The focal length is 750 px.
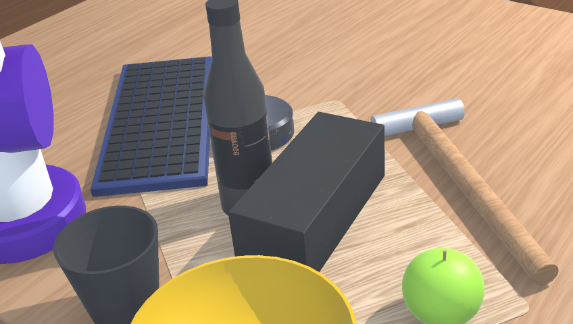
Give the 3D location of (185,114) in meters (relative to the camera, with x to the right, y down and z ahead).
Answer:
(-0.127, -0.060, 0.943)

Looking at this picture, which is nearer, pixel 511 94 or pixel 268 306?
pixel 268 306

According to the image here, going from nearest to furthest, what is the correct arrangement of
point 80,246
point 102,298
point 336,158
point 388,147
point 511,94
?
point 102,298 → point 80,246 → point 336,158 → point 388,147 → point 511,94

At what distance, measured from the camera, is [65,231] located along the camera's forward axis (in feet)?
2.170

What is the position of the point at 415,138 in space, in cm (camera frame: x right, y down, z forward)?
(15.4, -2.9, 89.1)

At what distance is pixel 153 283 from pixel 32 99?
211 millimetres

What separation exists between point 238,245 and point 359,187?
14.1 centimetres

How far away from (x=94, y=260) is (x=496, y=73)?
1.946 feet

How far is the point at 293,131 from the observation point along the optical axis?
908 mm

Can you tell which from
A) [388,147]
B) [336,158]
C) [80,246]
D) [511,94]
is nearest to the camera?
[80,246]

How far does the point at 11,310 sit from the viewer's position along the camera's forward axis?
2.315ft

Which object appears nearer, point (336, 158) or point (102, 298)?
point (102, 298)

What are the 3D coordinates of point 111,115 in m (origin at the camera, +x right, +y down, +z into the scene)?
(-0.224, -0.059, 0.961)

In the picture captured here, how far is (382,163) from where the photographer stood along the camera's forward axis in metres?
0.814

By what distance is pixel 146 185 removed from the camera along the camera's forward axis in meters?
0.835

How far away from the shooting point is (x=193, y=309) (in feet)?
2.151

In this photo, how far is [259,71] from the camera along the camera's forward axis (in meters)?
1.061

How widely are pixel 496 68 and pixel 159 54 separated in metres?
0.491

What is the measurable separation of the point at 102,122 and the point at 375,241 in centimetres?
42.5

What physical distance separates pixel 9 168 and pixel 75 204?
0.269ft

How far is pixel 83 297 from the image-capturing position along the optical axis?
0.643 metres

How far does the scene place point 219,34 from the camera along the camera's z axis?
68.4 cm

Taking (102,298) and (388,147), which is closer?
(102,298)
